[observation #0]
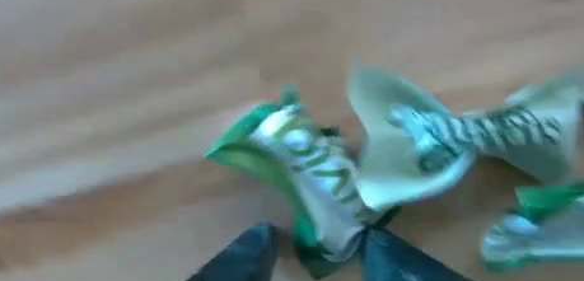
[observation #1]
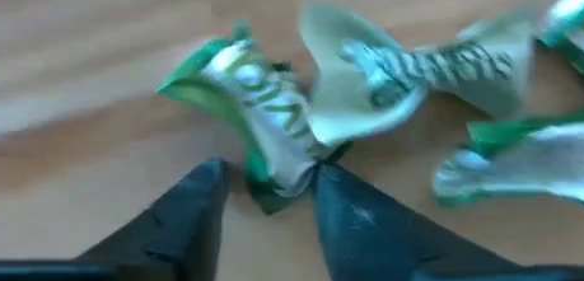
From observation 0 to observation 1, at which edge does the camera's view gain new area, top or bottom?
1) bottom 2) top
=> 1) bottom
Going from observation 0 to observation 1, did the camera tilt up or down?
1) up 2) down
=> 2) down
